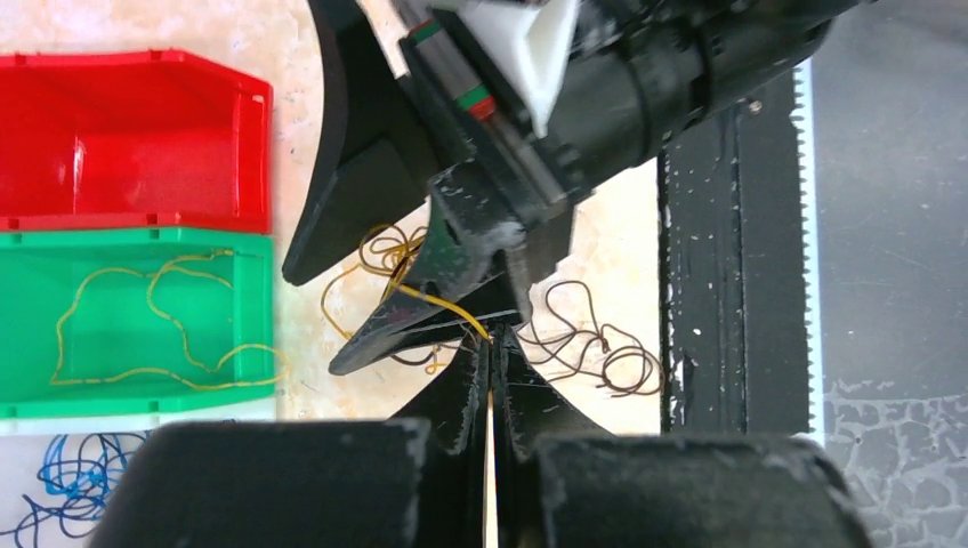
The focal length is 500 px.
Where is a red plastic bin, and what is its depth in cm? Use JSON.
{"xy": [136, 128], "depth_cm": 40.1}
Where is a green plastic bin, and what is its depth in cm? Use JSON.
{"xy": [119, 337], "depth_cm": 39.1}
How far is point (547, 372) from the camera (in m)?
0.404
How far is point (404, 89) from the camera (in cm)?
15.8
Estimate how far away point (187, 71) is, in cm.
34.1
